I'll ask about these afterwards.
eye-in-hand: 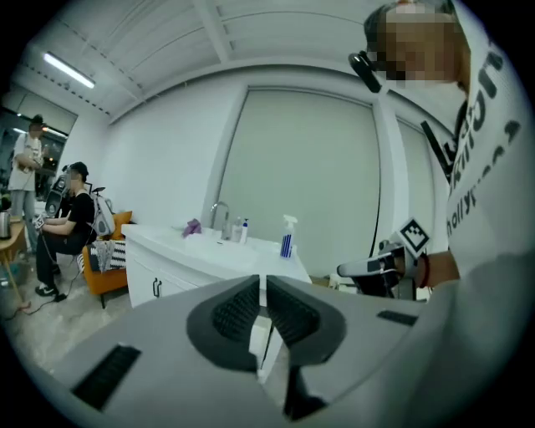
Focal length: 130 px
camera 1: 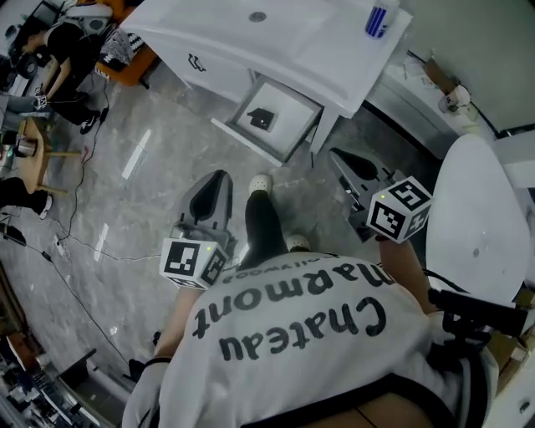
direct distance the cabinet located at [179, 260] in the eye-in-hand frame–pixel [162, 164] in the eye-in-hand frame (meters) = 1.235
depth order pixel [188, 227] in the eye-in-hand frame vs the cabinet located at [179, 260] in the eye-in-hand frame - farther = pixel [188, 227] in the eye-in-hand frame
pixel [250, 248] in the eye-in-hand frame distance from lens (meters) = 0.789
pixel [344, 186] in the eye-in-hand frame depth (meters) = 1.025
